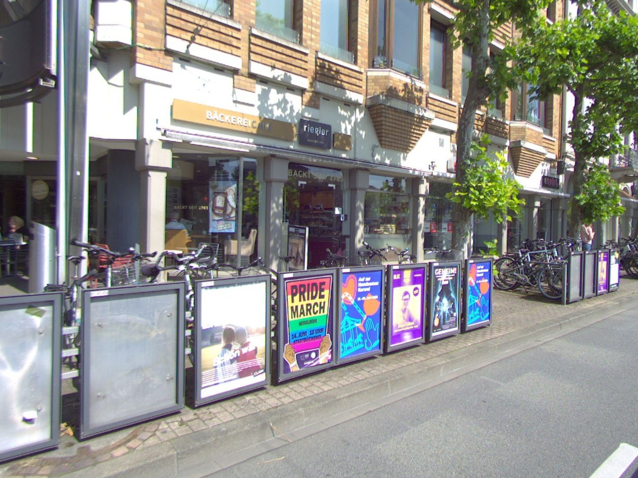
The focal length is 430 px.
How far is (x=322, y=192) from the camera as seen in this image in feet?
50.5

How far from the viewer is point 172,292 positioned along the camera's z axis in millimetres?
7830

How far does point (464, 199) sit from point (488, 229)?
28.9ft

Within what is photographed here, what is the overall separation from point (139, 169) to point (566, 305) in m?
8.12

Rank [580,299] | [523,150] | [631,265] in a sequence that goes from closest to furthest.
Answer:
[580,299]
[631,265]
[523,150]

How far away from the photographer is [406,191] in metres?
12.4

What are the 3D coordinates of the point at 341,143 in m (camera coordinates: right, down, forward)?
(0.53, -2.18, 10.10)

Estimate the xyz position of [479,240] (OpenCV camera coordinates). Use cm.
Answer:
(615, 5, 1623)

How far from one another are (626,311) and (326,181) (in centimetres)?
778

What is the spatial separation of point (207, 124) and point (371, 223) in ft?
18.6

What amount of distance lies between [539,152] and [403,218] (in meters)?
7.32

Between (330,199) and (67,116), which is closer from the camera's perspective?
(67,116)

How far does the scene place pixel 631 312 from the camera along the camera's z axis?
778 cm

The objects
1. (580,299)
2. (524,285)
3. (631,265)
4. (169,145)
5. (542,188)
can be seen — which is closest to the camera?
(169,145)

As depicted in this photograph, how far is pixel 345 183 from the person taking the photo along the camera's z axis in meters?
10.8

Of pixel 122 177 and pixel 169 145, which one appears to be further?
pixel 122 177

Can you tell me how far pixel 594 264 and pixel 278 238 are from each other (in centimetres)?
649

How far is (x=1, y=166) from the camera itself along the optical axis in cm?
1071

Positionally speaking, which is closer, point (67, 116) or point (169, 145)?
point (67, 116)

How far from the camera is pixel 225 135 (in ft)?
27.4

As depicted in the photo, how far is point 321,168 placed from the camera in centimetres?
1148

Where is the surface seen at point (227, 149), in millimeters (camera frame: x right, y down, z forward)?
(-1791, -1693, 8416)

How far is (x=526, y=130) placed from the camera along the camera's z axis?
618 inches
